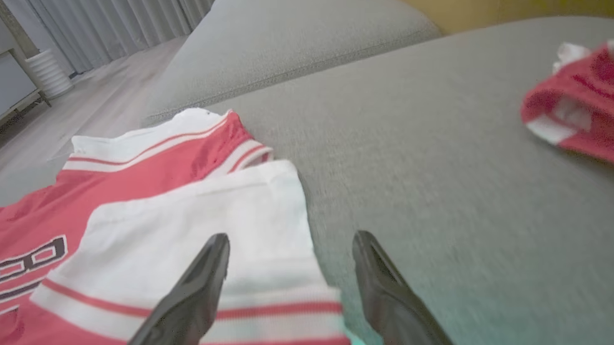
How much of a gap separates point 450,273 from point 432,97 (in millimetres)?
148

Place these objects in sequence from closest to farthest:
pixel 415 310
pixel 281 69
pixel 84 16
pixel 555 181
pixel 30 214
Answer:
pixel 415 310, pixel 555 181, pixel 30 214, pixel 281 69, pixel 84 16

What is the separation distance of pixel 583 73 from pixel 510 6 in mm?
375

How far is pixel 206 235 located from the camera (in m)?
0.160

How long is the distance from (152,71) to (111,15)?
4.424 feet

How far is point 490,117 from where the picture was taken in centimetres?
19.8

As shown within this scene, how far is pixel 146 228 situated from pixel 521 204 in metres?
0.191

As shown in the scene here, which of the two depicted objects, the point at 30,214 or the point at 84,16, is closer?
the point at 30,214

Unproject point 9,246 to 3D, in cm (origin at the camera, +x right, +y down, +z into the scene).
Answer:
(-21.5, 5.2, 19.9)

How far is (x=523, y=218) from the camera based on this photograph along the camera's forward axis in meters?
0.135

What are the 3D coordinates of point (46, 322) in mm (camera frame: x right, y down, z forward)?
(-127, 72, 131)

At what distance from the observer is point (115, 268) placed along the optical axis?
0.494 feet

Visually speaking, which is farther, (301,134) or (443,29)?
(443,29)

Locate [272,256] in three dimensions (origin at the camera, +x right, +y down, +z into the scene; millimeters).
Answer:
(-16, 40, 143)

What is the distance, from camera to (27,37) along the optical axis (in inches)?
102.54

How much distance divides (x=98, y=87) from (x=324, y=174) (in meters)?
3.009

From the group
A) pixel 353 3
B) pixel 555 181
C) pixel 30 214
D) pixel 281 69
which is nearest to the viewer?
pixel 555 181

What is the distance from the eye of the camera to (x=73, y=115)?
81.28 inches

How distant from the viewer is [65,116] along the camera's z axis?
209.3 centimetres

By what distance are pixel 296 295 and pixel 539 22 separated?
1.272 ft

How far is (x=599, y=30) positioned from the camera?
0.966 ft

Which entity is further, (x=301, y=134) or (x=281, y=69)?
(x=281, y=69)

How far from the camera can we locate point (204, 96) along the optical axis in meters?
0.522
